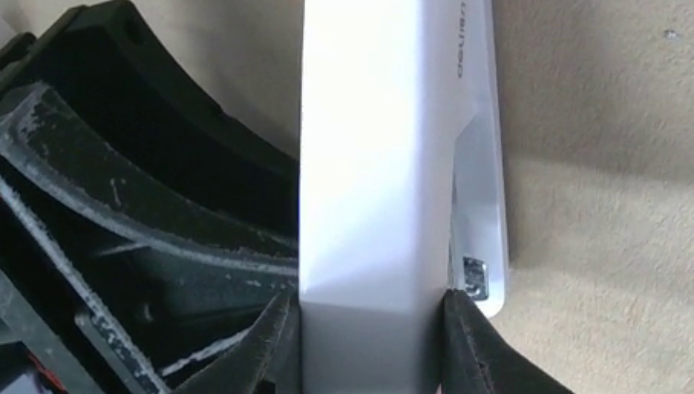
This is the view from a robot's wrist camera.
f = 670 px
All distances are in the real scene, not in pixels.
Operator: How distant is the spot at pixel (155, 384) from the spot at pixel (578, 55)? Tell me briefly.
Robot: Just about 13cm.
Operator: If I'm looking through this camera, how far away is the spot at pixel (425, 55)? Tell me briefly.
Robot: Depth: 11cm.
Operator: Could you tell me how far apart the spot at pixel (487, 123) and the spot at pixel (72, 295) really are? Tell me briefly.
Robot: ~11cm
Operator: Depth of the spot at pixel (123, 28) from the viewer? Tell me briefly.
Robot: 18cm from the camera.
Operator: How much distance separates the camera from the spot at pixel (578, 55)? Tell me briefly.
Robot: 15cm from the camera.
